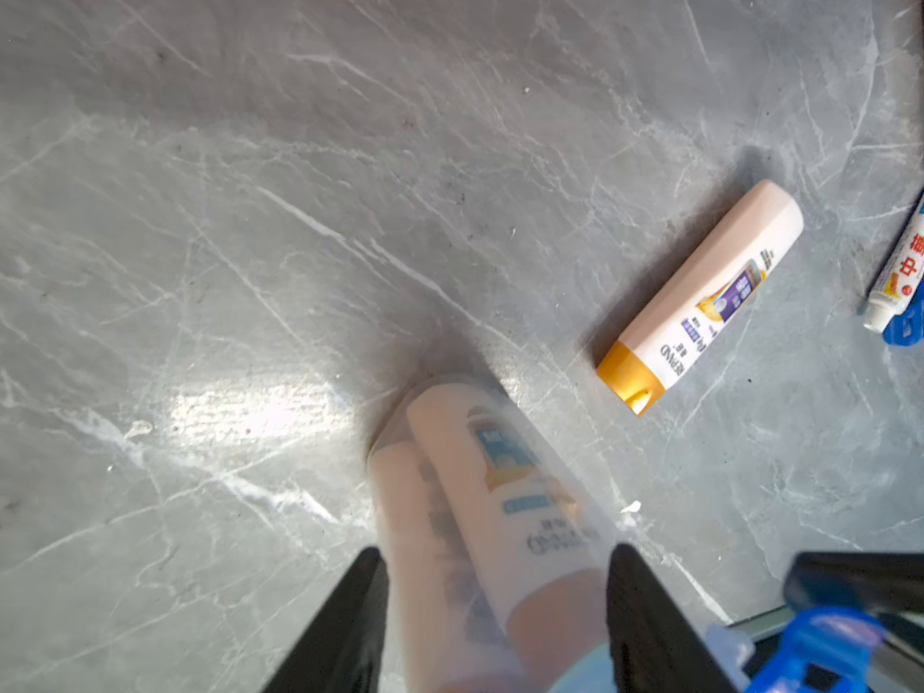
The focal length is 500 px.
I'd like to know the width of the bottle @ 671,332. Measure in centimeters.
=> 3.3 centimetres
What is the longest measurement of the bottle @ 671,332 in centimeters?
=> 11.8 centimetres
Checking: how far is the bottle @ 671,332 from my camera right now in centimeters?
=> 22.8 centimetres
